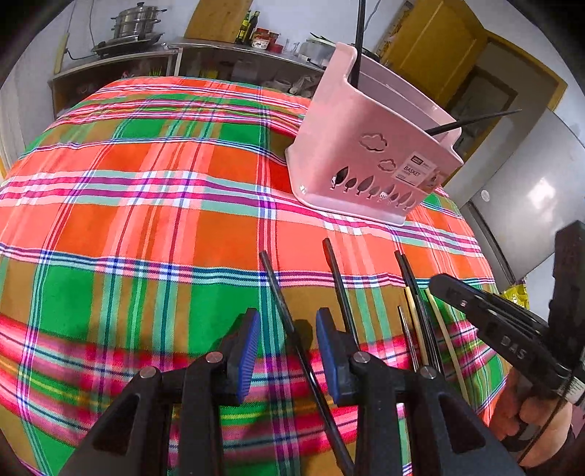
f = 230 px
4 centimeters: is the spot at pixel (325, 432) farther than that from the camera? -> yes
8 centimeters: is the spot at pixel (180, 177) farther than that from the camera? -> yes
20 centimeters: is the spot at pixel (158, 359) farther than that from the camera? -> no
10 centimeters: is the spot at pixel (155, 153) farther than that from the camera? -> yes
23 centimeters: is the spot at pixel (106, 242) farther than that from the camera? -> no
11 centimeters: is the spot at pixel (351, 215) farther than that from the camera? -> yes
